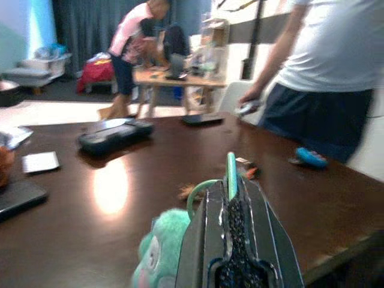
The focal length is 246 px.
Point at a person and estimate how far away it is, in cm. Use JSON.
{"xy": [324, 72], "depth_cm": 82.4}
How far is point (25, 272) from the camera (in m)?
0.291
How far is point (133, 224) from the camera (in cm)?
38.1
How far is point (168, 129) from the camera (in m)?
0.802
